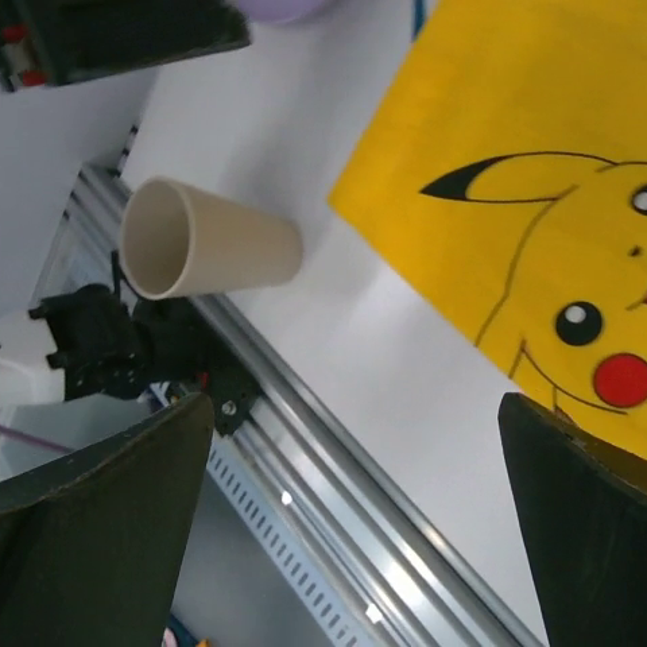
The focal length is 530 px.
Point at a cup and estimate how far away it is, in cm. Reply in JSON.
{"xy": [201, 232], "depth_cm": 36.2}
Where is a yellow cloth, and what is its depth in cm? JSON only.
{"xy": [573, 169], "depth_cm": 33.4}
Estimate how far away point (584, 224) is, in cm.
33.2
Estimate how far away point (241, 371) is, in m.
0.502
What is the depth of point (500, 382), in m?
0.368
